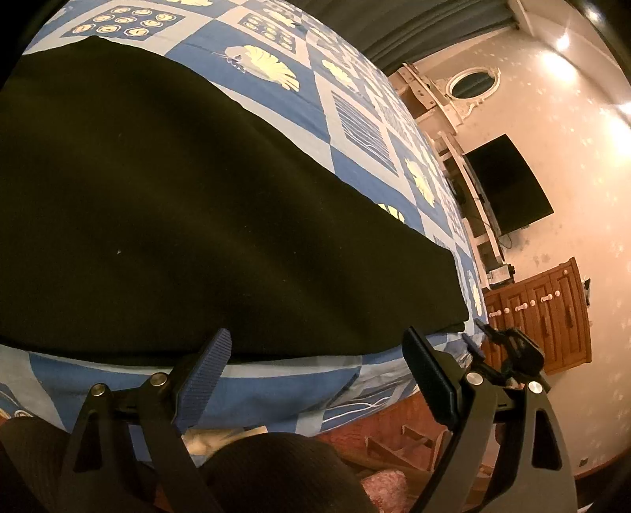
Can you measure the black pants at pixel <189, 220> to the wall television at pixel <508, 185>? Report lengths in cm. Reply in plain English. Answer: The straight-line distance between the black pants at pixel <189, 220> and the wall television at pixel <508, 185> is 206.8 centimetres.
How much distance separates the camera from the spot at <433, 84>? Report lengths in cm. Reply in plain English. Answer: The camera is separated from the spot at <433, 84> by 203.5 centimetres.
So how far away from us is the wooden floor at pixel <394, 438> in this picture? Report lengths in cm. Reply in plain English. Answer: The range from the camera to the wooden floor at pixel <394, 438> is 78.2 centimetres.
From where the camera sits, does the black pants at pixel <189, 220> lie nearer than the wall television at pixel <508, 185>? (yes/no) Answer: Yes
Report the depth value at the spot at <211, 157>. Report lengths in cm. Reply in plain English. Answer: The spot at <211, 157> lies at roughly 13.7 centimetres from the camera.
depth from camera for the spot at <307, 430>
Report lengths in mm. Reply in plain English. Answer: The depth of the spot at <307, 430> is 227 millimetres.
